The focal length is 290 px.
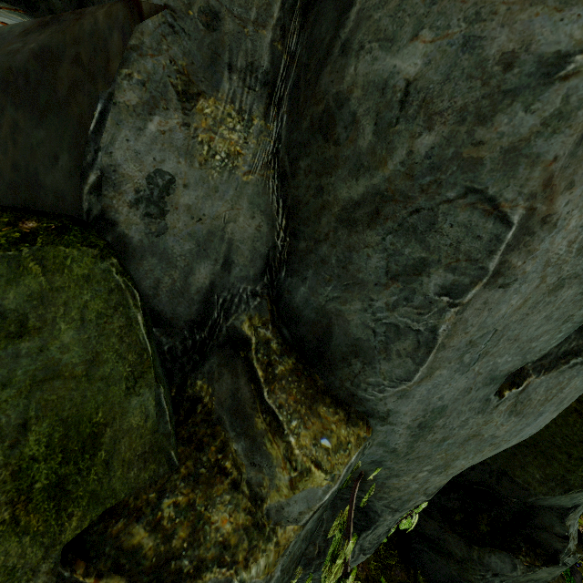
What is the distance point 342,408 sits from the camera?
5.74ft

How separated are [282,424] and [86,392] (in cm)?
91

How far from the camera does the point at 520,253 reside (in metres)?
1.21

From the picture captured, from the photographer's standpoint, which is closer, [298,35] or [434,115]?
[434,115]

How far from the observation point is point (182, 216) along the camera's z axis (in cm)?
144

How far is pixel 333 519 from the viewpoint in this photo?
117 inches

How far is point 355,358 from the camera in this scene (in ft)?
5.51

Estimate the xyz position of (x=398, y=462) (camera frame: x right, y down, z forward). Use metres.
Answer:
(0.79, 1.26, 2.15)

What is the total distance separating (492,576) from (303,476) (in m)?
6.02

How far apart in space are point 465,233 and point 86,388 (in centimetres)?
172

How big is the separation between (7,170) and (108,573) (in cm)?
169

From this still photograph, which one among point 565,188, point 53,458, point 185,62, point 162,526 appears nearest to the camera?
point 565,188

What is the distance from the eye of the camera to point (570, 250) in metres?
1.27

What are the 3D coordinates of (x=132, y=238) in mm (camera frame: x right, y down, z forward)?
(-748, -251, 1371)

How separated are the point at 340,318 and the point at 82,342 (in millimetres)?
1236

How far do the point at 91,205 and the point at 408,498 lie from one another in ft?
11.0

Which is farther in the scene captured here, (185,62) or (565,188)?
(185,62)

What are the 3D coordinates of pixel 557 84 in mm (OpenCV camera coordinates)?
(833, -650, 915)

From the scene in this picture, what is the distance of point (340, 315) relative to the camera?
165 centimetres

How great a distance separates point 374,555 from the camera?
18.7 ft

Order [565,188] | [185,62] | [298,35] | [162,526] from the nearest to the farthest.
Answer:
1. [565,188]
2. [162,526]
3. [185,62]
4. [298,35]

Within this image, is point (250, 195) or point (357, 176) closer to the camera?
point (357, 176)

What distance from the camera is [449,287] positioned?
133cm
